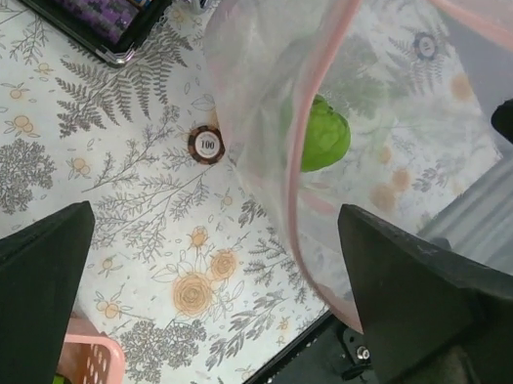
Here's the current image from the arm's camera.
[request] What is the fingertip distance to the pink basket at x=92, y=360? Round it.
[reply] 0.25 meters
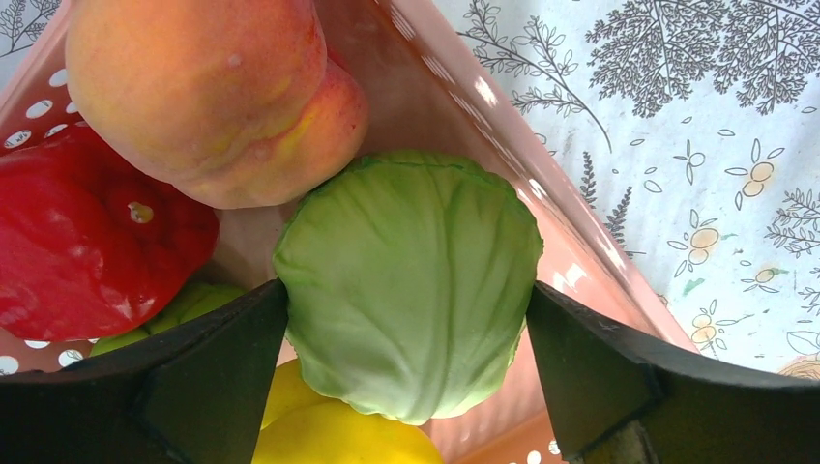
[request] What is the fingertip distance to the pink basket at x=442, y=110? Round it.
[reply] 0.07 meters
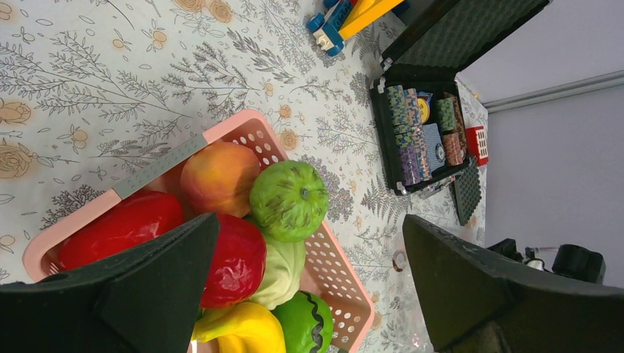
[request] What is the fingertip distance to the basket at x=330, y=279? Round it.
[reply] 0.28 meters
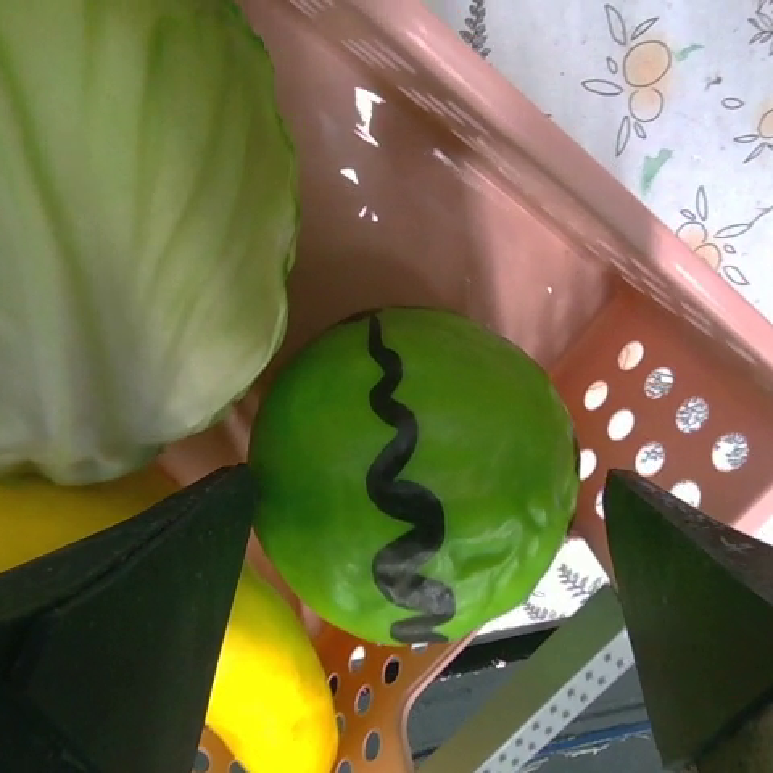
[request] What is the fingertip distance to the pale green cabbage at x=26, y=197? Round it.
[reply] 0.09 meters
